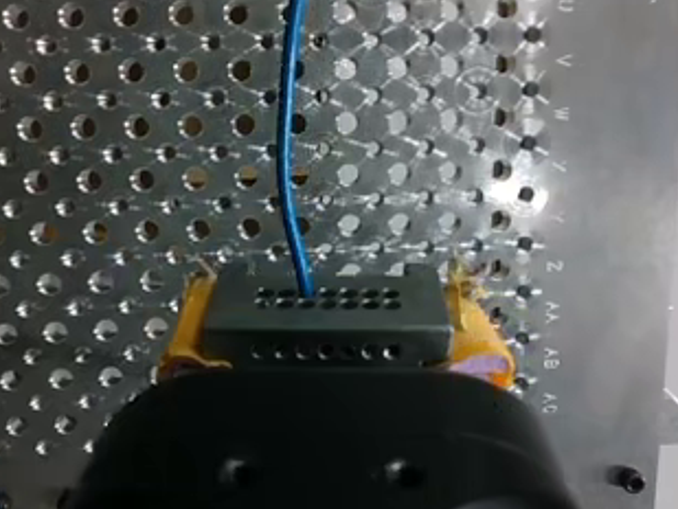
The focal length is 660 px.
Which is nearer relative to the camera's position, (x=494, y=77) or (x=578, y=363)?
(x=494, y=77)

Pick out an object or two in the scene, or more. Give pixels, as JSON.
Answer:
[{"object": "blue cable", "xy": [288, 156]}, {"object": "black connector", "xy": [323, 310]}]

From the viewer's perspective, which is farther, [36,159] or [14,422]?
[14,422]

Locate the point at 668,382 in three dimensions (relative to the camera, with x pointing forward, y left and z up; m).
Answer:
(0.301, -0.149, -0.058)

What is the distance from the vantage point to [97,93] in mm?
246

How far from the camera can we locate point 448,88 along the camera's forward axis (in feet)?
0.830

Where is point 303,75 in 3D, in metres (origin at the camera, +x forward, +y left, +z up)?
(0.249, 0.013, 0.068)

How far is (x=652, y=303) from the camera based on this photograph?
0.275 m

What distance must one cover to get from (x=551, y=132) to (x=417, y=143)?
5.2cm

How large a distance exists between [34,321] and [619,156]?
24.2 centimetres

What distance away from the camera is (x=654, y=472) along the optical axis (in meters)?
0.289

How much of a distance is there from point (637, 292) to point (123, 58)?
22.3 cm

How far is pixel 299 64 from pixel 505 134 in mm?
84

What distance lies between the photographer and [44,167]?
9.85 inches

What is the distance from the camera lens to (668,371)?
0.299 meters

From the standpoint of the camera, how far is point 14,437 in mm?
271

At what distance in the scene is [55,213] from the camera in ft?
0.833
